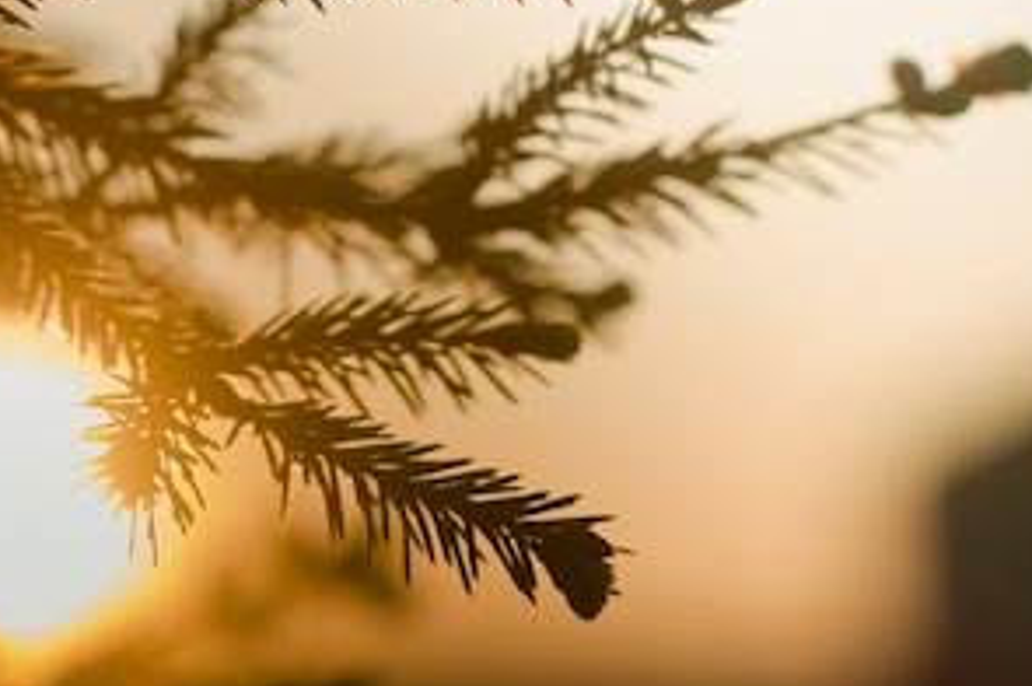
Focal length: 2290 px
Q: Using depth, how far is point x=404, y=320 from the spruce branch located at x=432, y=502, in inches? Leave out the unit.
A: 1.6
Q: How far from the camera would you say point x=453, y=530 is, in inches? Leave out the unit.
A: 15.4
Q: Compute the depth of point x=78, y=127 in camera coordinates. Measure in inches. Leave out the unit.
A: 18.7
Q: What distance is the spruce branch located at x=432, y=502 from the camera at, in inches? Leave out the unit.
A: 15.4
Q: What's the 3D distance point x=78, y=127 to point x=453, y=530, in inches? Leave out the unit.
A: 5.1
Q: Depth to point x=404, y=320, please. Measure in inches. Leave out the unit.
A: 16.5
